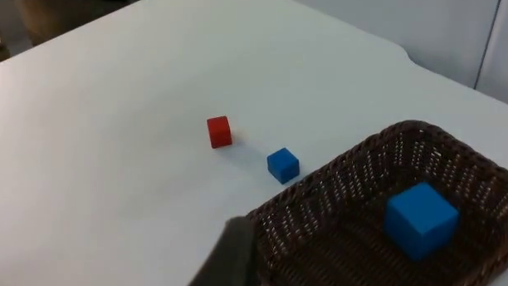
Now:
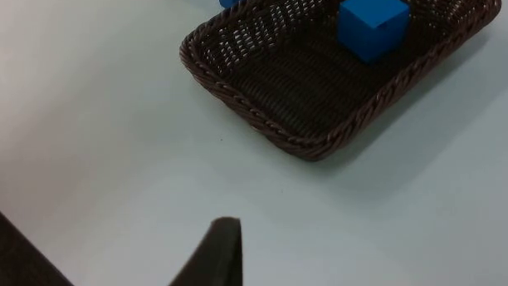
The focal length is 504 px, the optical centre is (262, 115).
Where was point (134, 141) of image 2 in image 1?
out of view
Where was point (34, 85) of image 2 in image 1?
[84, 248]
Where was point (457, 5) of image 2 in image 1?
[507, 207]
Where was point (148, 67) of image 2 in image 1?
[194, 238]
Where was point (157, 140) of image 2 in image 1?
out of view
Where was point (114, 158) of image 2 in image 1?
out of view
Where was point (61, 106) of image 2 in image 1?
[107, 275]
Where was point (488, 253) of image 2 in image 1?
out of view
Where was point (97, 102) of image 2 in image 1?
[142, 275]
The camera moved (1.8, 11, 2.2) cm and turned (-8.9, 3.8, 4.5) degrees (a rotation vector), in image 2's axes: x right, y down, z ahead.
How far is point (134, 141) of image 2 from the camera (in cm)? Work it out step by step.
In image 1: out of view, so can't triangulate
Estimated depth ~ 49.8 cm
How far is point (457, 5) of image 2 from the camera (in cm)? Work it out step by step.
In image 1: (507, 207)
Lens distortion: small
Without the rotation = (507, 207) rotated by (8.9, -3.8, -4.5) degrees = (467, 109)
Parallax in y = 109 - 5 = 104 px
Pixels from centre = 109 - 115 = -6 px
Depth = (focal length * move down - pixels from centre * move ahead) / parallax = (504 * 11 - (-6) * 2.2) / 104 = (5544 - (-13.2)) / 104 = 5557.2 / 104 = 53.4 cm
